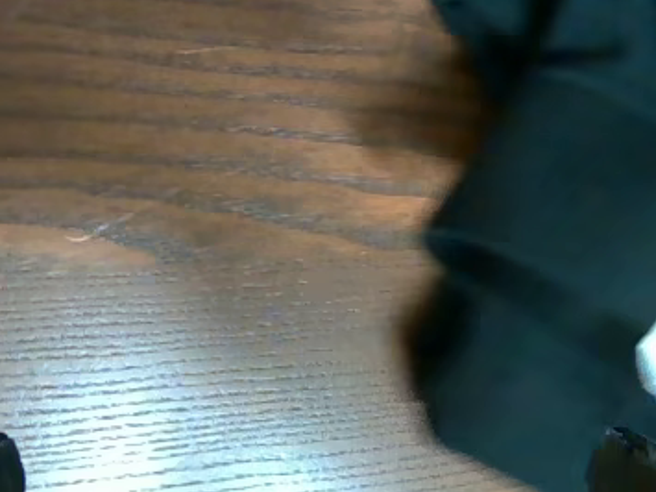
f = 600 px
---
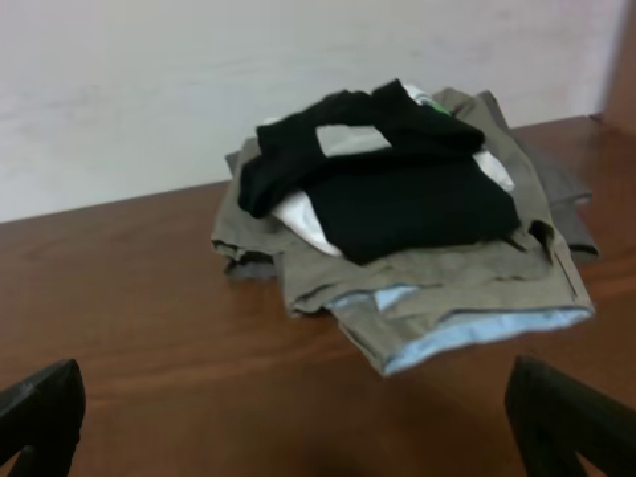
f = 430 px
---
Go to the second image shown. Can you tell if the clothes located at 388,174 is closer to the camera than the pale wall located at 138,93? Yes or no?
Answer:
yes
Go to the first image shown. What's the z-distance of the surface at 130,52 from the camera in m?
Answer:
That's 0.191 m.
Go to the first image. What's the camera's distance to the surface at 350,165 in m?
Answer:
It's about 0.216 m away.
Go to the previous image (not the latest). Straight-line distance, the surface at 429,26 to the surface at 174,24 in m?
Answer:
That's roughly 0.091 m.
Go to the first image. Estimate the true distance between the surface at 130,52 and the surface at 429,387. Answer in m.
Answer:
Estimated: 0.160 m.
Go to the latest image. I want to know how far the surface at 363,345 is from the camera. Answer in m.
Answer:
Somewhere near 0.316 m.
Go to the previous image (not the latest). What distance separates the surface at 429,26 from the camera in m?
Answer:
I'd say 0.220 m.
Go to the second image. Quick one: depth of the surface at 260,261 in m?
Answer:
Roughly 0.412 m from the viewpoint.
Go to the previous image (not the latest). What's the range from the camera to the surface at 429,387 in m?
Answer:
Its depth is about 0.232 m.
